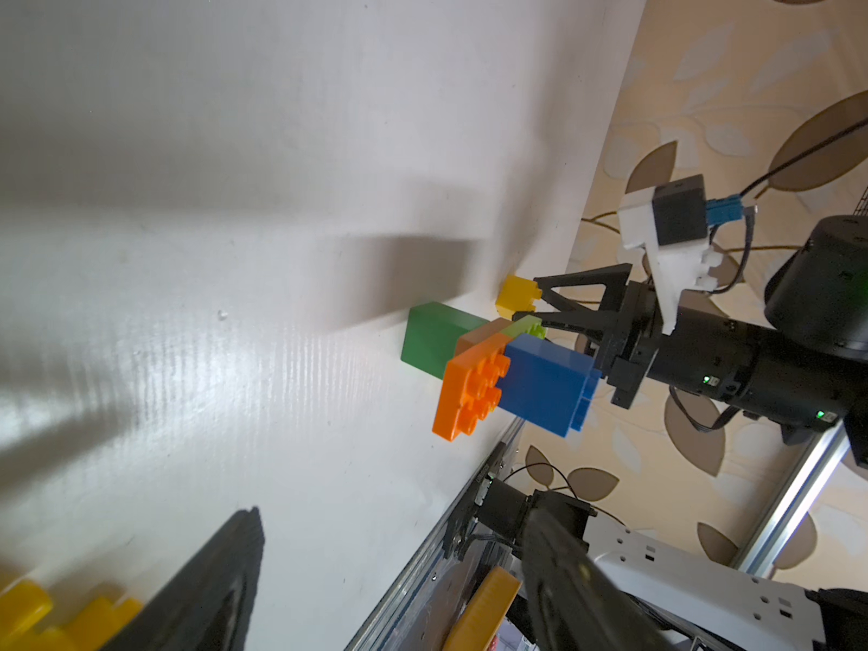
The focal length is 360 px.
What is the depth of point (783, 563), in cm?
60.5
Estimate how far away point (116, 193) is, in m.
0.08
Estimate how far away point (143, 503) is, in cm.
10.9
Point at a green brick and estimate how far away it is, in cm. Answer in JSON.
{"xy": [435, 326], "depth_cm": 20.7}
